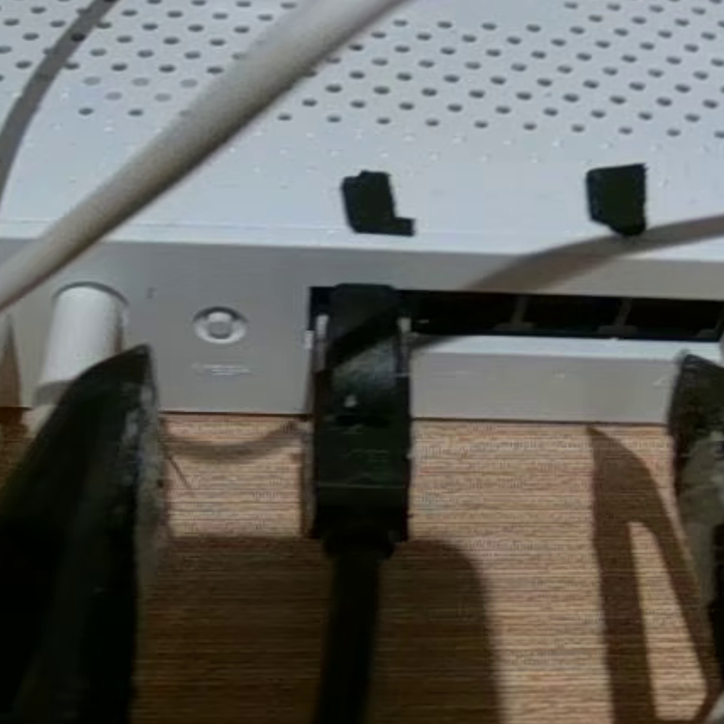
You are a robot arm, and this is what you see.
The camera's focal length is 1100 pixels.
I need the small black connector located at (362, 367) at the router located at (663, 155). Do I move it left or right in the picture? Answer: right
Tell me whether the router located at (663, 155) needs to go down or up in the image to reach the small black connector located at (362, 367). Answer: down
